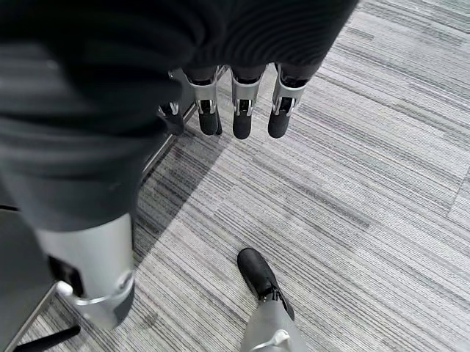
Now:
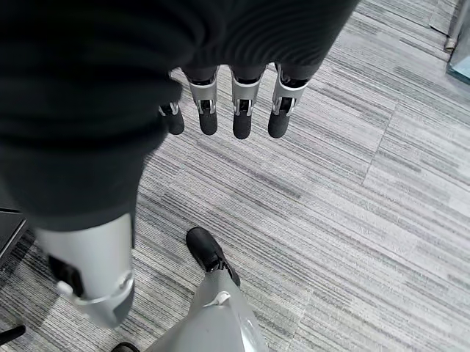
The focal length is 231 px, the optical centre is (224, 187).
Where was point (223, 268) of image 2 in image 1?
[277, 298]
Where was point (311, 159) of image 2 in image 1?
[383, 183]
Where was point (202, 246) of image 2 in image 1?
[254, 270]
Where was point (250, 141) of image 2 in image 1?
[310, 160]
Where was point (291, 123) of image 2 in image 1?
[358, 141]
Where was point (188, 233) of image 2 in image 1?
[239, 253]
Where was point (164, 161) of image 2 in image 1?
[219, 176]
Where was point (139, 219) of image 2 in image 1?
[191, 233]
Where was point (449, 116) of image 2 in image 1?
out of view
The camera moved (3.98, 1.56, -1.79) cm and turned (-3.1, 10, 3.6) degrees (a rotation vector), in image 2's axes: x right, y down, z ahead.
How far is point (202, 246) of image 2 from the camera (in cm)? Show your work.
Match in image 1: (254, 270)
Lens distortion: small
With the camera's turn undone = (254, 270) rotated by (3.1, -10, -3.6) degrees = (218, 255)
Disparity in x = 218 - 202 = 16 px
Pixels from centre = 218 - 224 = -6 px
Depth = (focal length * move right - pixels from centre * move ahead) / disparity = (231 * 3.98 - (-6) * (-1.79)) / 16 = (919.38 - 10.74) / 16 = 908.64 / 16 = 56.8 cm
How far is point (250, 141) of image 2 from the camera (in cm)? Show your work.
Match in image 1: (310, 160)
Lens distortion: small
With the camera's turn undone = (310, 160) rotated by (3.1, -10, -3.6) degrees = (265, 145)
Disparity in x = 265 - 250 = 15 px
Pixels from centre = 265 - 224 = 41 px
Depth = (focal length * move right - pixels from centre * move ahead) / disparity = (231 * 3.98 - 41 * (-1.79)) / 15 = (919.38 - (-73.39)) / 15 = 992.77 / 15 = 66.2 cm
